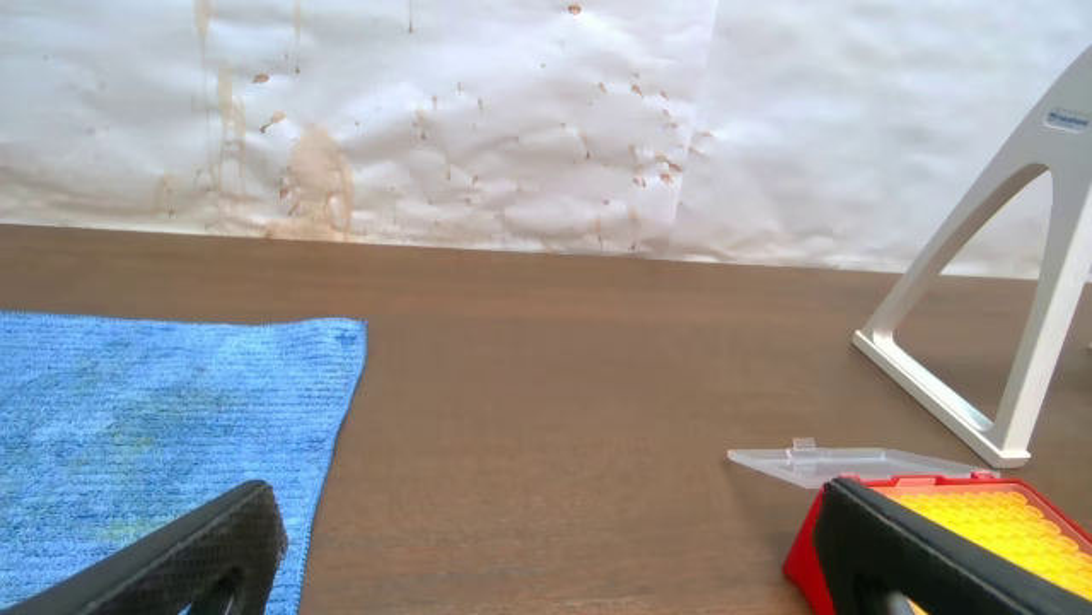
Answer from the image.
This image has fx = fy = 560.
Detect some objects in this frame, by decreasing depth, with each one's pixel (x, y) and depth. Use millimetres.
white plastic stand: [1055, 135]; 363 mm
blue towel: [111, 431]; 321 mm

